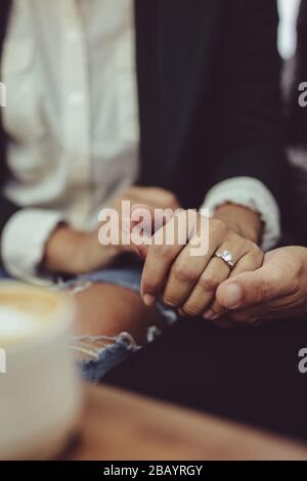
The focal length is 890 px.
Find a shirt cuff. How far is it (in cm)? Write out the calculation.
Position in the image: (251, 201)
Edge pixels: (218, 183), (279, 225)
Apparent span = √((279 − 218)² + (225 − 183)²) = 74 px
True span ≈ 7.0 cm
Depth = focal length × true span / apparent span = 890 × 7.0 / 74 = 84.2 cm
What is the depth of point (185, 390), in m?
0.678
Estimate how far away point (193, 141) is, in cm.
92.4
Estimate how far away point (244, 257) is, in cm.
68.3
